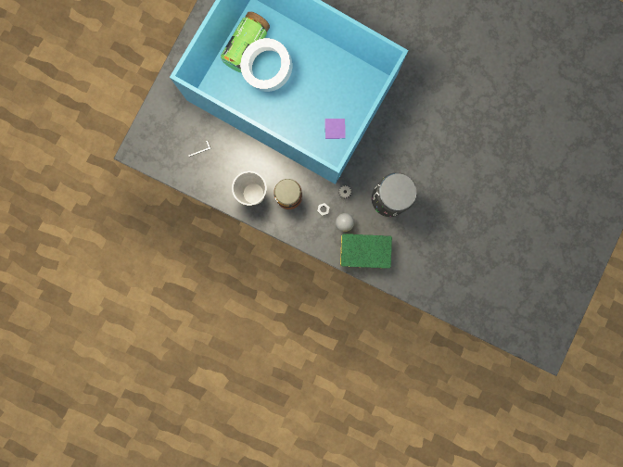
Please tell me the depth of the jar at (244, 38) as seen from the camera. In feet, please. A rough figure will do. Spell it out. Four feet
Give the depth of the sponge at (365, 251) relative to the camera. In feet, please. A rough figure will do. Spell it out. Four feet
If you measured straight from the surface at (329, 157) to the jar at (244, 38) with a ruler, what would you get in feet? A rough figure will do. Spell it out. One foot
Please report the distance between the lens and the surface at (366, 234). In feet, please. A rough figure will do. Spell it out. Four feet
Depth check: which is nearer the camera, the surface at (164, 44) or the surface at (320, 161)? The surface at (320, 161)
How much farther into the scene does the surface at (243, 456) lie than the surface at (273, 130) in feet? A rough figure will do. Spell it out. Two feet
Distance of the surface at (353, 44) from the lens in feet? A rough figure will do. Spell it out. Four feet
